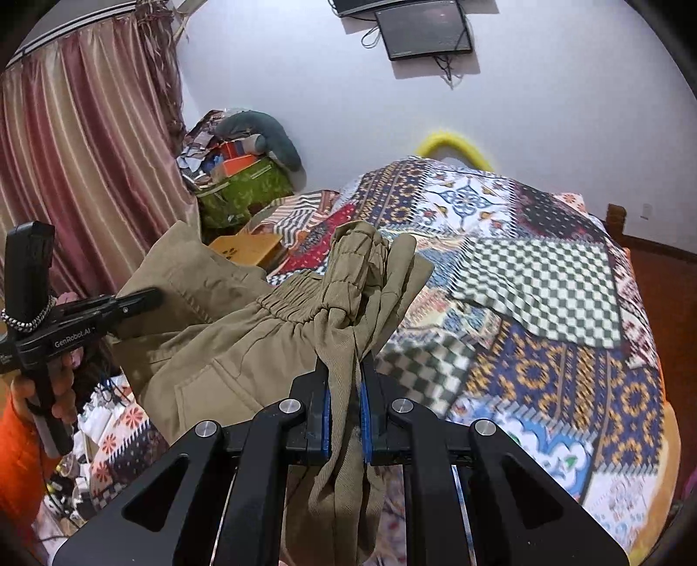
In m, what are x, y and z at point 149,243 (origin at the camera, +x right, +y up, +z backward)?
(-1.192, 0.284, -1.362)

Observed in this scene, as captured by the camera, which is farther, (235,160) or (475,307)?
(235,160)

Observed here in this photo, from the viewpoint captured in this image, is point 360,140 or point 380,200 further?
point 360,140

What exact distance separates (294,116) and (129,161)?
3.545 ft

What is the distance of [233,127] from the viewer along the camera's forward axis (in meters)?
1.352

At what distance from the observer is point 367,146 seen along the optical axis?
132.7 cm

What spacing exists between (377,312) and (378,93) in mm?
1386

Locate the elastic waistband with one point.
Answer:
(296, 301)

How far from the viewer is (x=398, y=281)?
15.1cm

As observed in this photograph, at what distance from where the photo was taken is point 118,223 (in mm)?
1140

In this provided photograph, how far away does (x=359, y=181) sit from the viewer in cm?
68.9

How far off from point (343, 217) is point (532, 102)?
1116 millimetres

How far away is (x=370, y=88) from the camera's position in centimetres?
108.5

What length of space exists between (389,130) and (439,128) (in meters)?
0.267

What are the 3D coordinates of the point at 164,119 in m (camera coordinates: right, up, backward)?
(-1.255, 1.203, -1.325)

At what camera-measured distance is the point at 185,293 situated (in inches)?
9.05

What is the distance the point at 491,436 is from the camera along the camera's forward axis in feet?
0.194

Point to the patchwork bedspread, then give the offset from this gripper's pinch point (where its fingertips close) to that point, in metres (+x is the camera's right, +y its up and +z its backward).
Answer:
[545, 305], offset (0.285, 0.013, -0.168)

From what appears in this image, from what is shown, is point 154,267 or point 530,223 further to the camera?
point 530,223
